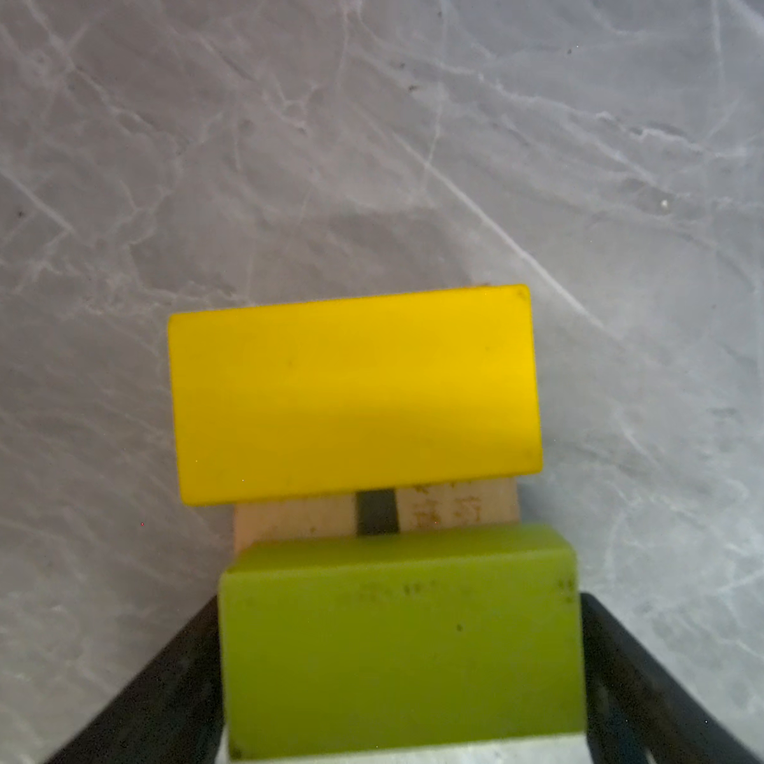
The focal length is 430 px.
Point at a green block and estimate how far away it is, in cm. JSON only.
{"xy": [405, 640], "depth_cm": 7.0}
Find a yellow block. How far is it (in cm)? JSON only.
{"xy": [337, 396], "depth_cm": 7.2}
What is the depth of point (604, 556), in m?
0.102
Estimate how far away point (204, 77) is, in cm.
10.0
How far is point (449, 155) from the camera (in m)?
0.101
